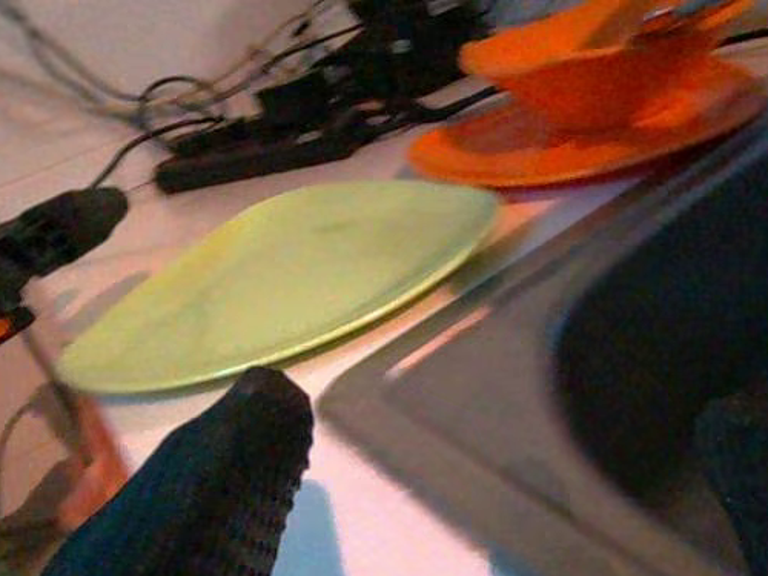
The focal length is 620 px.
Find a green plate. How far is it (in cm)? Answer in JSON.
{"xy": [288, 275], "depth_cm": 34.1}
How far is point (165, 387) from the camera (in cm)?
26.9
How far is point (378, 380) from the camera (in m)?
0.24
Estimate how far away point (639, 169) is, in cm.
33.0
